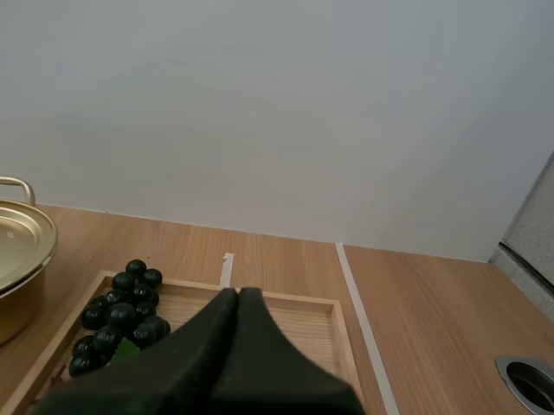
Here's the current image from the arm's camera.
The distance between the lens and the surface at 486,104 is 42.9 cm.
Given the surface at 184,212 and the surface at 167,21, the farther one from the lens is the surface at 184,212.
The surface at 320,98 appears at a camera distance of 42.1 cm.
The surface at 49,386 has a depth from the camera of 25.6 cm.
The distance between the lens and the surface at 308,122 is 43.6 cm.
Along the camera's viewing axis, the surface at 350,272 is 46.8 cm out.
Straight-line distance, the surface at 350,272 to the surface at 320,98: 23.8 cm.
